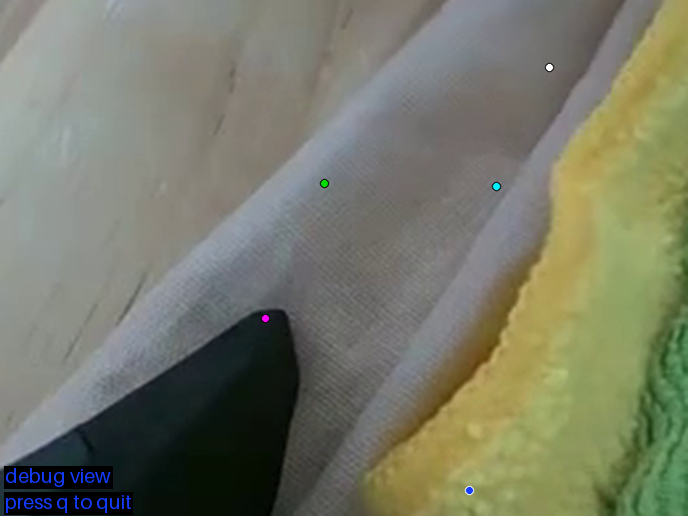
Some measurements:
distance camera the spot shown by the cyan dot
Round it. about 4 inches
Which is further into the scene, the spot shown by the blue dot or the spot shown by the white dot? the spot shown by the white dot
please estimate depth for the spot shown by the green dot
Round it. about 4 inches
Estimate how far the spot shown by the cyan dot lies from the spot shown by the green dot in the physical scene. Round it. about 1 inch
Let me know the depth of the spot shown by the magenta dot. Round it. about 4 inches
